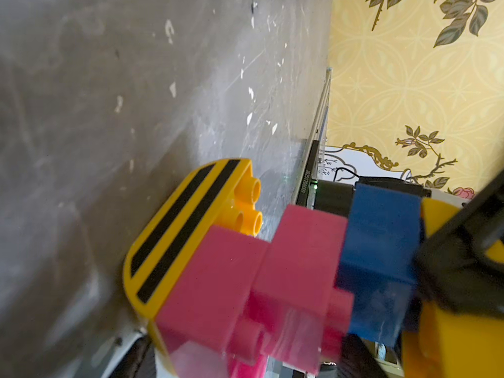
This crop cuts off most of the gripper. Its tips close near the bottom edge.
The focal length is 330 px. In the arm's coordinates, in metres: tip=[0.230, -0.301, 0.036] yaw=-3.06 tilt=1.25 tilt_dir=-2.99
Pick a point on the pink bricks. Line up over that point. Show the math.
Pink bricks: pixel (298, 269)
Going straight down, the gripper lands at: (237, 353)
Offset right in the picture ≈ 0.008 m
Offset up in the picture ≈ 0.025 m
Picture right, in the arm's axes = (cos(yaw), sin(yaw)) = (cos(-3.06), sin(-3.06)) = (-0.997, -0.082)
Picture up, in the arm's axes = (-sin(yaw), cos(yaw)) = (0.082, -0.997)
Move = offset right × picture right + offset up × picture up = 0.008 × (-0.997, -0.082) + 0.025 × (0.082, -0.997) = (-0.006, -0.026) m
Goal = tip + move = (0.230, -0.301) + (-0.006, -0.026) = (0.224, -0.327) m
Distance to move = √((-0.006)² + (-0.026)²) = 0.027 m
Lined up to begin with (within 0.02 m)? 0.027 ≥ 0.02, so no
